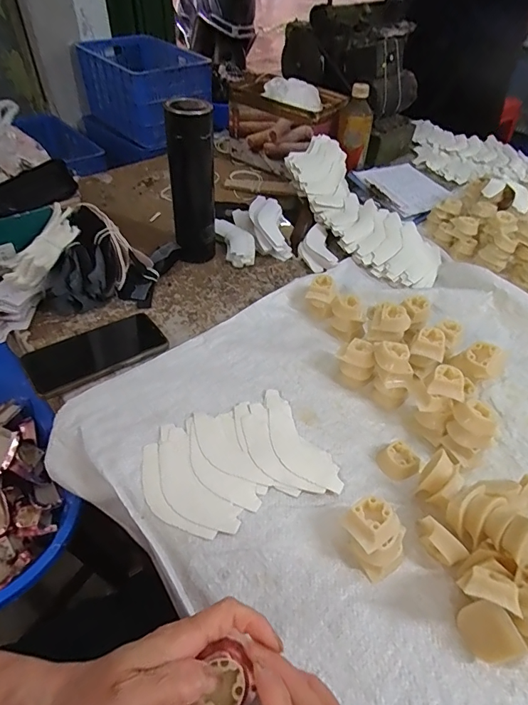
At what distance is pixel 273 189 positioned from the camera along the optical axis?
0.871 meters

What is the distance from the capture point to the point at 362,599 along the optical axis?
35.5cm

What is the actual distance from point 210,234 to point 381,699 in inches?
23.50

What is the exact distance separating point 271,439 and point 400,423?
6.20 inches

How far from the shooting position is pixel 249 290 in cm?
64.7

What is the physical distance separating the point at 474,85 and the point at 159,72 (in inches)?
54.04

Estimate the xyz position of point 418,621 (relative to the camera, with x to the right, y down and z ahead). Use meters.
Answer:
(0.128, 0.224, 0.346)

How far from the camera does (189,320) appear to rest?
58.9 cm

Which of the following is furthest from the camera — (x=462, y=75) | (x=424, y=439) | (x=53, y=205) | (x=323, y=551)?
(x=462, y=75)

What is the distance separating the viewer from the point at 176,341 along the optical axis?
0.552m

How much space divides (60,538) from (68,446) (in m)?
0.105

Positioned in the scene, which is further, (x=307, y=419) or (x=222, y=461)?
(x=307, y=419)

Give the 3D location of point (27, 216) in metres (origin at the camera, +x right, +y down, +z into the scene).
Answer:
(-0.328, -0.189, 0.576)

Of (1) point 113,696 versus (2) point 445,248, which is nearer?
(1) point 113,696

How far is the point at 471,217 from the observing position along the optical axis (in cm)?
72.5

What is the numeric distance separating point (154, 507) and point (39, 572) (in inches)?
6.43

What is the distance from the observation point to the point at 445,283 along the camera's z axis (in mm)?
671

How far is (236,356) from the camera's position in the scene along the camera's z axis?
541 mm

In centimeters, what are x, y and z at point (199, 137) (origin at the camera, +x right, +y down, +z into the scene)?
(-9.0, -30.1, 58.1)

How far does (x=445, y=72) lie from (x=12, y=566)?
1.571 metres

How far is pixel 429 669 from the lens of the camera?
32.4cm

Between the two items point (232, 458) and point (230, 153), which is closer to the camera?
point (232, 458)

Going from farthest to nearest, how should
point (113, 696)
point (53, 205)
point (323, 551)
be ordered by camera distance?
1. point (53, 205)
2. point (323, 551)
3. point (113, 696)
